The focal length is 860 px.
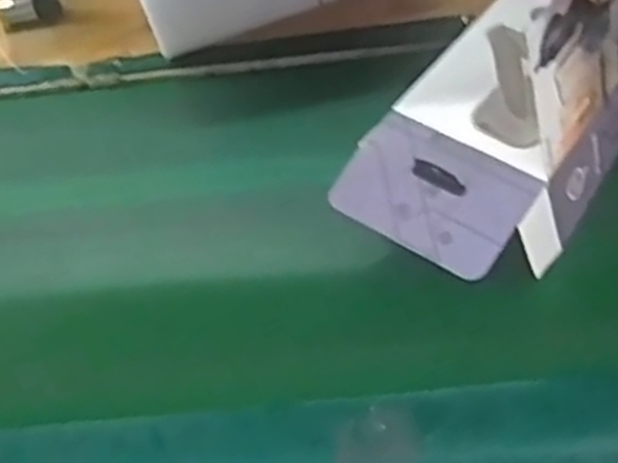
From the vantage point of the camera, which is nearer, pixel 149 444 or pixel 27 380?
pixel 149 444

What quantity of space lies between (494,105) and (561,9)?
0.413 ft

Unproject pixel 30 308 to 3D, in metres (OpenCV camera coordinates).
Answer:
(-0.267, 0.074, 0.865)

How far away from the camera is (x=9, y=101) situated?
976 mm

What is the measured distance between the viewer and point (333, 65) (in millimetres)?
918

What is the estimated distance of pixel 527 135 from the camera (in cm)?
67.0

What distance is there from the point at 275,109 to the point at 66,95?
0.241 meters

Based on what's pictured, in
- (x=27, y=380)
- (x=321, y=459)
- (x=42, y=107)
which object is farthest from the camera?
(x=42, y=107)

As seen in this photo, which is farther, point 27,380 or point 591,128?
point 27,380

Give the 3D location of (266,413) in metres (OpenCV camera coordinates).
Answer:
(-0.033, 0.143, 0.689)

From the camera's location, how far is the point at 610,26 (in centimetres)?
65.6

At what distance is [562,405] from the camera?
64.7cm

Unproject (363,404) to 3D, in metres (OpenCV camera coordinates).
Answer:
(0.043, 0.134, 0.670)

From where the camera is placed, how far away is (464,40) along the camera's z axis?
776 mm

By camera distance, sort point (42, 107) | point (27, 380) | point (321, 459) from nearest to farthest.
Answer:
1. point (321, 459)
2. point (27, 380)
3. point (42, 107)

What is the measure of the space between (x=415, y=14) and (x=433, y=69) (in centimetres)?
17.3

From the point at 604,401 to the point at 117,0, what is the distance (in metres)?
0.741

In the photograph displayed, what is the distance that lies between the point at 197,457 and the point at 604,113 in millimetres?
433

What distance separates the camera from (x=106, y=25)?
3.460 feet

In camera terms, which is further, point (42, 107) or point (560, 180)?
point (42, 107)

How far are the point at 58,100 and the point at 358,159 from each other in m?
0.401

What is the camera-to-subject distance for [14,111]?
960 mm

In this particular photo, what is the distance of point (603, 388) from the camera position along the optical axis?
2.114 ft
